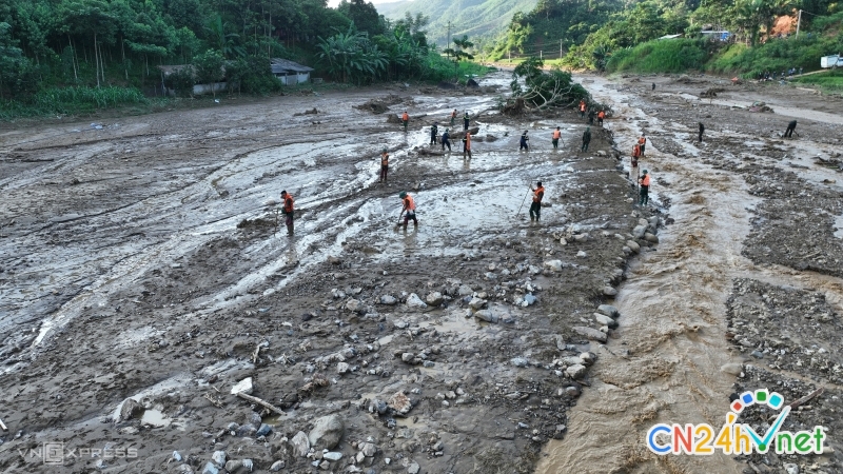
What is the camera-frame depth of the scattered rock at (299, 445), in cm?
603.5
